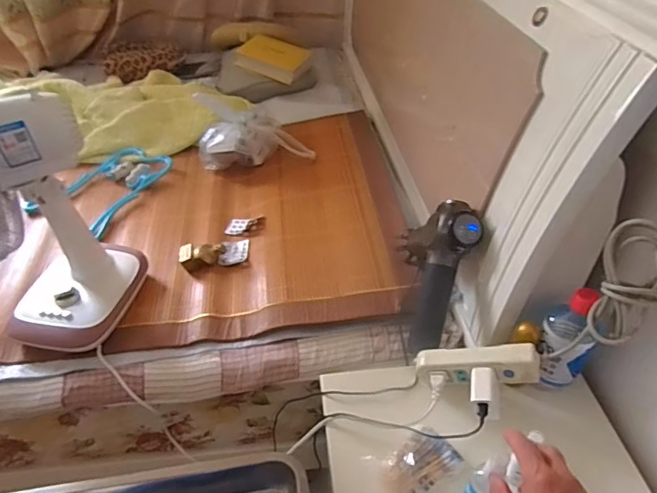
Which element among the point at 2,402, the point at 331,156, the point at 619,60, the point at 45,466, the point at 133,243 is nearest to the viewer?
the point at 619,60

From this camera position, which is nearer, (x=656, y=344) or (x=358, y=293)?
(x=656, y=344)

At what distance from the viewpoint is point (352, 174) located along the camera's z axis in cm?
123.8

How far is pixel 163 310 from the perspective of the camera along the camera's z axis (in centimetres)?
94.5

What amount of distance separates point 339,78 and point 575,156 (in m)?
1.350

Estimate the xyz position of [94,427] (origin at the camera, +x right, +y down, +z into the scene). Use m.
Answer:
(-0.439, 0.341, 0.872)

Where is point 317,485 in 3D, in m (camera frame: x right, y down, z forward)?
(-0.021, 0.406, 0.801)

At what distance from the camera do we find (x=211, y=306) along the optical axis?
0.941 m

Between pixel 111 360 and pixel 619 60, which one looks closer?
pixel 619 60

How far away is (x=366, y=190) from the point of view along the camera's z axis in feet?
3.877

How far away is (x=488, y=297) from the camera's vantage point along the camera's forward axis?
2.563 ft

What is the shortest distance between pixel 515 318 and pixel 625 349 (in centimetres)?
14.6

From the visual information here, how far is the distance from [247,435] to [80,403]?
0.312m

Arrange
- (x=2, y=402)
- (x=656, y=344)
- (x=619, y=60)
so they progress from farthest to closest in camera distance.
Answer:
(x=2, y=402)
(x=656, y=344)
(x=619, y=60)

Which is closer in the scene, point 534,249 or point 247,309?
point 534,249

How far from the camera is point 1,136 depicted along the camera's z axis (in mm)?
689

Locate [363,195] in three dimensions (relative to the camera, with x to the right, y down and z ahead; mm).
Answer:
(78, -117, 1169)

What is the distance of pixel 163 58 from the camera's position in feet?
5.647

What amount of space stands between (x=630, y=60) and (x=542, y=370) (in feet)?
1.377

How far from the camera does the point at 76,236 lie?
3.006 feet

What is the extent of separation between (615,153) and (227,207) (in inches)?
33.44

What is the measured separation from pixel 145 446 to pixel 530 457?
29.24 inches

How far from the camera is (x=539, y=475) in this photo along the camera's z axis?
1.459 feet
